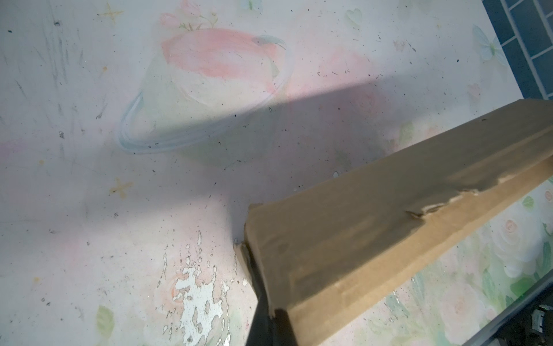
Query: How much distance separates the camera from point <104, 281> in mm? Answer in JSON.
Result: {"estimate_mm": 216}
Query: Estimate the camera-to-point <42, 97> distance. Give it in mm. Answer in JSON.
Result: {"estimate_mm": 227}
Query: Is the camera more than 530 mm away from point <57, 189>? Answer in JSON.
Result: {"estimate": false}
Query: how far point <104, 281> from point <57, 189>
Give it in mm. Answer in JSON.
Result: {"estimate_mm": 110}
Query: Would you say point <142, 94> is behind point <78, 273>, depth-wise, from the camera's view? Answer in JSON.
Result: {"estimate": true}
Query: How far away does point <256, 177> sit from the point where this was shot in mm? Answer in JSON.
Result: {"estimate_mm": 272}
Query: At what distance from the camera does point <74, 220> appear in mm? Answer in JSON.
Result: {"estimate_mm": 217}
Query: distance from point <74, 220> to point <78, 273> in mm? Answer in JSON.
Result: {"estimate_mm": 54}
